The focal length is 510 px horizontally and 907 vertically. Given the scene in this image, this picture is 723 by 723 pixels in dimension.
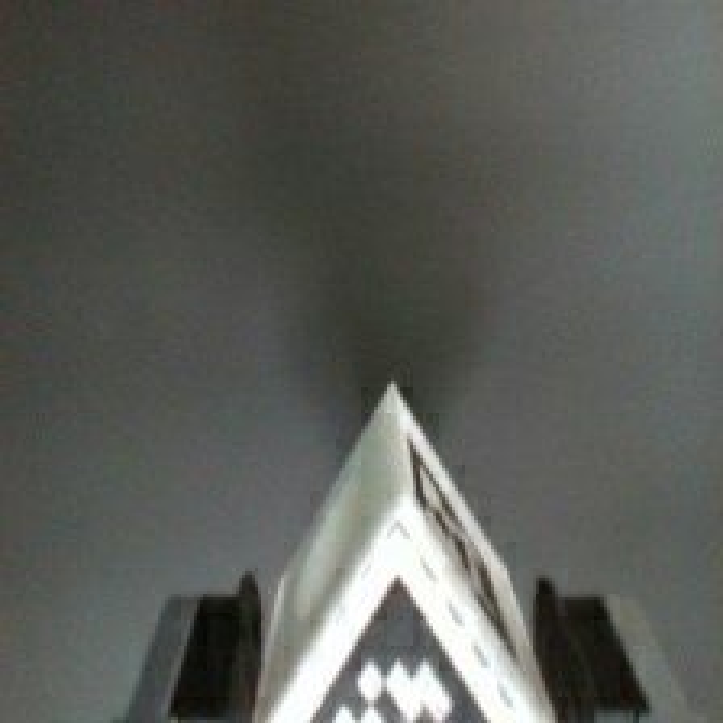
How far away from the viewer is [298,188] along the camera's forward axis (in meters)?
0.11

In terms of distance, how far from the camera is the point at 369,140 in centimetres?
10.8

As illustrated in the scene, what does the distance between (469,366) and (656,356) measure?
42mm

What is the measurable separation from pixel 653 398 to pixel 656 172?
0.03m

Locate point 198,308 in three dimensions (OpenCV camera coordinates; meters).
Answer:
(-0.037, -0.006, 0.112)

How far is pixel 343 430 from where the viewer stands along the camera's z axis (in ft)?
0.38

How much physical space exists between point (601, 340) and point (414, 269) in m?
0.04

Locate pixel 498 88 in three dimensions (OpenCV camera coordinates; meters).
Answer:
(0.028, -0.031, 0.107)

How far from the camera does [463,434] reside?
0.384 feet

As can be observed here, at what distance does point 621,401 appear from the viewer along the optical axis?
117 mm

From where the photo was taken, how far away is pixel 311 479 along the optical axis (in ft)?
0.39

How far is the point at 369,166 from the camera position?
108 mm

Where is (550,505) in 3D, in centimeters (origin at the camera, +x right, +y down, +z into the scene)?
(4.3, 2.0, 12.0)

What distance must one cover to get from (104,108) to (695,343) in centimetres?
13.1

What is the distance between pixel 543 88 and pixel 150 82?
0.08 m

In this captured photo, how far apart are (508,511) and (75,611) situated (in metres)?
0.10

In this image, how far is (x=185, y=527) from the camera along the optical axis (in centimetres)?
11.9

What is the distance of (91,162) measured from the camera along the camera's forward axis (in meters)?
0.11
